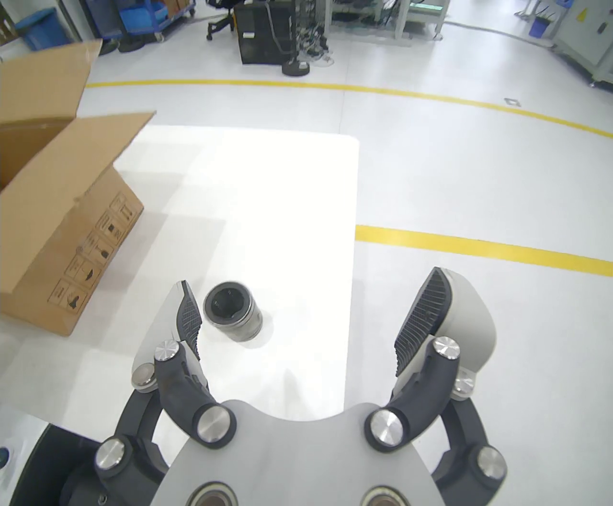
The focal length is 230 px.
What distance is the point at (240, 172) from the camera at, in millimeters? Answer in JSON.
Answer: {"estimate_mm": 443}
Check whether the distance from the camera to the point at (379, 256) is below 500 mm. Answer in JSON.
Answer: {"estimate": false}
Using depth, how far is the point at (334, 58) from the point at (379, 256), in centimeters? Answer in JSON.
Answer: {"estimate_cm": 225.3}
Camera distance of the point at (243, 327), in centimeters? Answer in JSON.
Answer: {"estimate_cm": 25.1}
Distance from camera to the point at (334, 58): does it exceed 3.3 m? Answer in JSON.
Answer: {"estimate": false}
